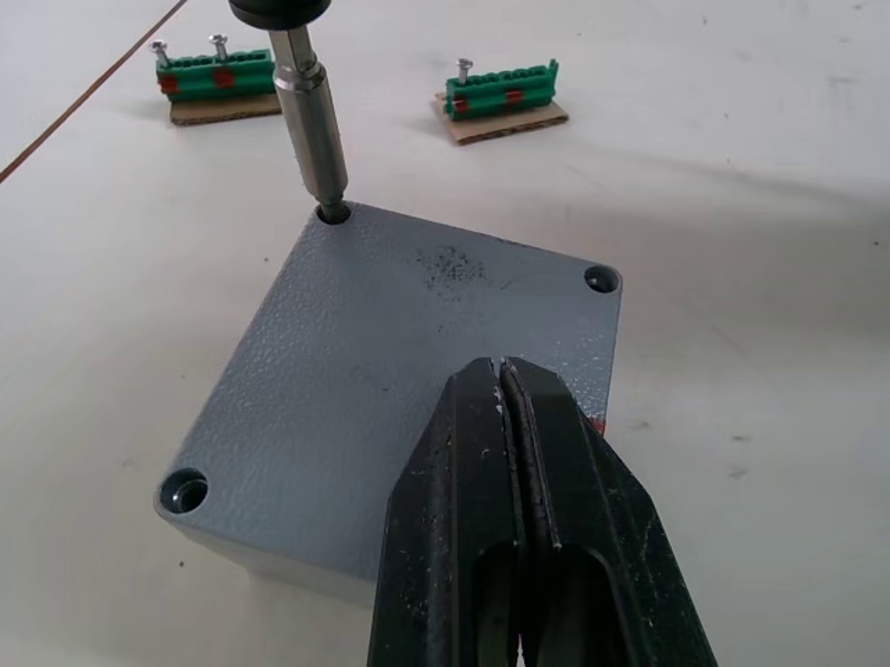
Question: If the camera wanted to lean toward the small metal screw located at (217, 40), which way would it lean, left or right?
1. left 2. right
Answer: 1

Question: Would 'it's to the left of the small green terminal block located at (492, 93)' be a correct hint for locating the small metal screw located at (217, 40) in this photo?
1. no 2. yes
Answer: 2

